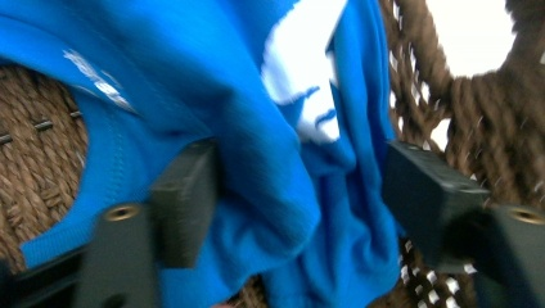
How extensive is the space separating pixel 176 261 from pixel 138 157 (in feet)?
0.144

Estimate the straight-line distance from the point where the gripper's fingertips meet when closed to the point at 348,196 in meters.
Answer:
0.027

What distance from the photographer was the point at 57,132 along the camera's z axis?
0.115 metres

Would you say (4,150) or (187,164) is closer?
(187,164)

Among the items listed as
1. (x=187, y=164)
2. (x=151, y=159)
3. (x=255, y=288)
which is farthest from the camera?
(x=255, y=288)

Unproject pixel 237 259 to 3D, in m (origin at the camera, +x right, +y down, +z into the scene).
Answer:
(-0.012, 0.036, 0.093)

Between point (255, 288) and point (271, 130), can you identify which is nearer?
point (271, 130)

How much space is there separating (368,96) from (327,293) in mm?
81

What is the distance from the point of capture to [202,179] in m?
0.076

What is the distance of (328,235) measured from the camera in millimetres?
114

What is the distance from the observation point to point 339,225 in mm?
117

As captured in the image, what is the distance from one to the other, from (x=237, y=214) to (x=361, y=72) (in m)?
0.072

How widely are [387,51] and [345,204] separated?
2.50 inches

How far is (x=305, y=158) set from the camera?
10.9cm

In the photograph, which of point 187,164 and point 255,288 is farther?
point 255,288

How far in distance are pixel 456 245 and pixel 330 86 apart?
0.063m

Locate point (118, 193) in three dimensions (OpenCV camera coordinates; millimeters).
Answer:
(-52, 13, 94)

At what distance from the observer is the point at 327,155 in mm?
108

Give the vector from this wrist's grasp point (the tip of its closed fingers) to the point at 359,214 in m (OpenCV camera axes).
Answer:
(0.028, 0.025, 0.011)

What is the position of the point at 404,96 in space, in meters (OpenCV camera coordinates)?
(0.055, -0.024, 0.116)

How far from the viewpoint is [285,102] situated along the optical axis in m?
0.100

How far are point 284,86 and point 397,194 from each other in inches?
2.04

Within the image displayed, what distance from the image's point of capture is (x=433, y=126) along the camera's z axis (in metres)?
0.116

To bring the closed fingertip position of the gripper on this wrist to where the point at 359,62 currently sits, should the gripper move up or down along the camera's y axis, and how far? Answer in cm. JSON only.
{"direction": "up", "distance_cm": 3.7}

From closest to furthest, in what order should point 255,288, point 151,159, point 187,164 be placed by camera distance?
point 187,164, point 151,159, point 255,288

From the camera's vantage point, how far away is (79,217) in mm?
92

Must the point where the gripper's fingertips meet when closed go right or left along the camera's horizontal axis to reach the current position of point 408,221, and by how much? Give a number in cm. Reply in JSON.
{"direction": "right", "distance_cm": 2.9}
